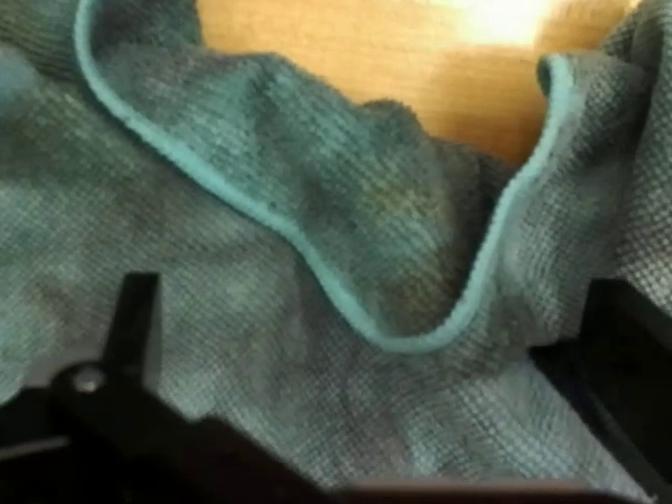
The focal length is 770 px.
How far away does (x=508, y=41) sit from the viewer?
205 mm

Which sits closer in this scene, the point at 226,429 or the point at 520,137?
the point at 226,429

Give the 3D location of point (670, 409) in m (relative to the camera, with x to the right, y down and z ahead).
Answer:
(0.055, 0.026, 0.139)

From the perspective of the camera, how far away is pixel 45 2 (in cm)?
17.7

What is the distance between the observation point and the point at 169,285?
187 mm

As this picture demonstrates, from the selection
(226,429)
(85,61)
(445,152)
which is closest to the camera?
(226,429)

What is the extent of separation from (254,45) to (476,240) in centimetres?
7.4

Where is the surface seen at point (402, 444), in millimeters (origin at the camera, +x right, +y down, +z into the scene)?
(15, 45, 186)

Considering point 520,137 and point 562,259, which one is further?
point 520,137

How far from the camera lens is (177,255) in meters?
0.188

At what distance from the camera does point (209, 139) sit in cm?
18.0

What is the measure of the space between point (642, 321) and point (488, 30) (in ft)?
0.298

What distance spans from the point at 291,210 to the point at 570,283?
6.6 cm

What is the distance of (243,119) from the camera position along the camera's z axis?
18.1 cm

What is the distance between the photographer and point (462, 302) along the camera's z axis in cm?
17.5

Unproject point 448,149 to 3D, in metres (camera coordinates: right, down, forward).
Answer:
(0.028, -0.026, 0.198)

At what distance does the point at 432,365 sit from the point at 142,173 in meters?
0.083

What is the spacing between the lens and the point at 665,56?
0.176 m

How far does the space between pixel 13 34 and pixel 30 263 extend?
0.057 meters

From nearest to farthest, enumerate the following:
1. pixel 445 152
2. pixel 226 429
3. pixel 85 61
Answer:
pixel 226 429 → pixel 85 61 → pixel 445 152

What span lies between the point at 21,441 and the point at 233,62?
0.107 meters

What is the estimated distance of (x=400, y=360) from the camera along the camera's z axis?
18.6 cm

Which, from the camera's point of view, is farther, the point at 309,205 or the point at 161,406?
the point at 309,205
